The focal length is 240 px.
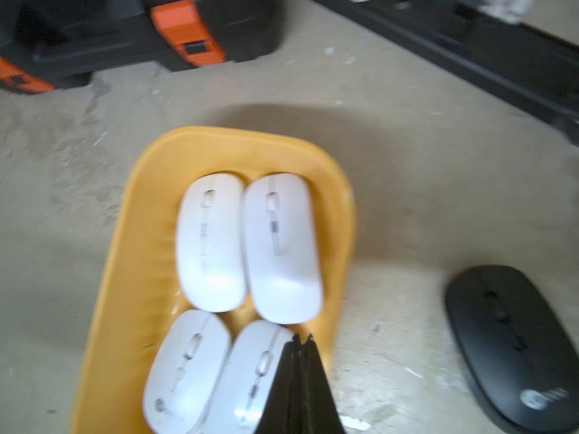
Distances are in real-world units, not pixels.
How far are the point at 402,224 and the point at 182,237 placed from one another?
0.575ft

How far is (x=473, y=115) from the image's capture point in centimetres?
18.1

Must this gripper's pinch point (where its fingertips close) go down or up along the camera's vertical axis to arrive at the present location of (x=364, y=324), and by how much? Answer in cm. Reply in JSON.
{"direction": "down", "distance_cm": 2.7}

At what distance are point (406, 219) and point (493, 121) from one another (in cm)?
9.3

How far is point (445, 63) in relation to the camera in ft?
0.604

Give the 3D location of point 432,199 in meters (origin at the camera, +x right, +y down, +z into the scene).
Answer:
(0.110, -0.012, 0.183)

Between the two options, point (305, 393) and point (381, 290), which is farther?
point (381, 290)

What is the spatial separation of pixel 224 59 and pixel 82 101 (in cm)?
19.8

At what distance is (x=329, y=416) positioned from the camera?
6.2 cm

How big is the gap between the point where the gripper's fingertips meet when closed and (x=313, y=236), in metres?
0.092

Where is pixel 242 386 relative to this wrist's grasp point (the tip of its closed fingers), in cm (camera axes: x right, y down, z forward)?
(-3.7, 6.4, 8.2)

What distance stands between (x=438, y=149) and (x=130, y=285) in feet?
0.845

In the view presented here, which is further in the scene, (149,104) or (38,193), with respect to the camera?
(38,193)

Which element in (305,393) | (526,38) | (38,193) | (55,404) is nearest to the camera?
(305,393)

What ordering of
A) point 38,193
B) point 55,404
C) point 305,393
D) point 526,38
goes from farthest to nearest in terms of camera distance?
1. point 38,193
2. point 55,404
3. point 526,38
4. point 305,393

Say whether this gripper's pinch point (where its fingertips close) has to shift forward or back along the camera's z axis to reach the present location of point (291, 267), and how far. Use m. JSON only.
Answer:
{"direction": "forward", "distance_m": 0.080}

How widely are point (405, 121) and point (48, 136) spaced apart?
40.8 cm

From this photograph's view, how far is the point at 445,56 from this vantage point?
18.0 cm

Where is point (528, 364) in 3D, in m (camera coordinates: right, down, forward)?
(0.135, 0.078, 0.134)

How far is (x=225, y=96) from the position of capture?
0.244 metres

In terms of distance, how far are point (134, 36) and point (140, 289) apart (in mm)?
197

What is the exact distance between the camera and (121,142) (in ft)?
0.902

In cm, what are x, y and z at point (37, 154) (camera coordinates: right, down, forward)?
(-31.1, -7.2, 31.0)

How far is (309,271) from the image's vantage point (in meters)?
0.173

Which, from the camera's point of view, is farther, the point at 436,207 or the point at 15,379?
the point at 15,379

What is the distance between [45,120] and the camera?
313 mm

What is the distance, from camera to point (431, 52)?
18.5 cm
